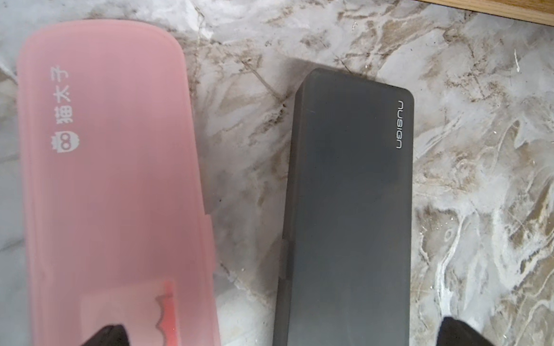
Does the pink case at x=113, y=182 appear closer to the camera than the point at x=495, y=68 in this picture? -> Yes
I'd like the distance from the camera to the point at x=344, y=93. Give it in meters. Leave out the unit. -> 0.18
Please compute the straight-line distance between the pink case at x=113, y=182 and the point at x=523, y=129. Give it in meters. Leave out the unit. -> 0.28
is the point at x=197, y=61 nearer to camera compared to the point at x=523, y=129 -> Yes
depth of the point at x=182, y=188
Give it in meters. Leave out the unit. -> 0.16
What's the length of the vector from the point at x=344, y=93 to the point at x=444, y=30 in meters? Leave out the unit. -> 0.12
